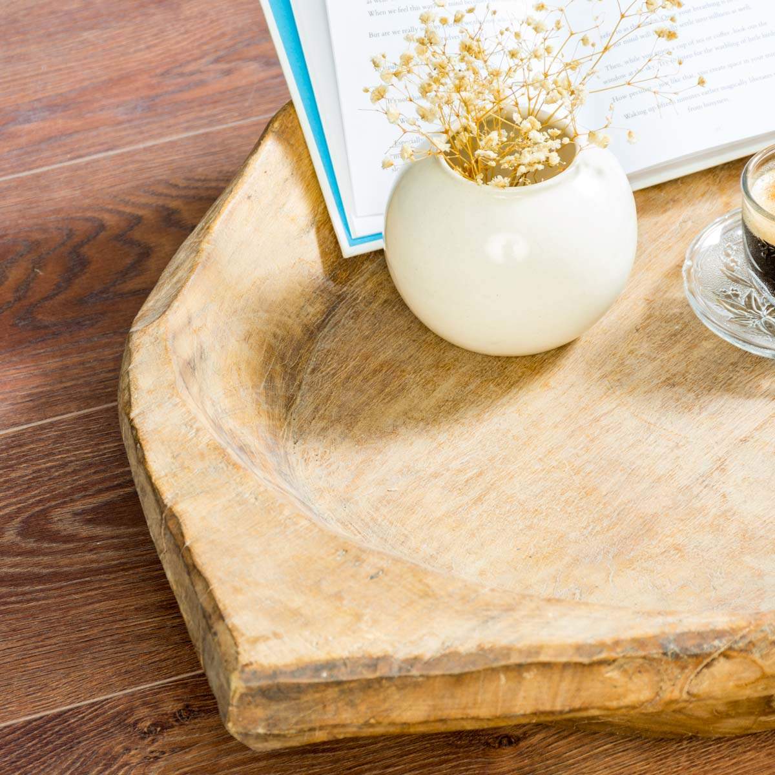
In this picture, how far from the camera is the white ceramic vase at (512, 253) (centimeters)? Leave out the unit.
76.3
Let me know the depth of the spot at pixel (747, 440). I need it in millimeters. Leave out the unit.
790
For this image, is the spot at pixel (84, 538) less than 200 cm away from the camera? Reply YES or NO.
YES
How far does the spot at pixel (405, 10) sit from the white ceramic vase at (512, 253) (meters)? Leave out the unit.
0.189
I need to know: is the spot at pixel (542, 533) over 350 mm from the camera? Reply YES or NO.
YES
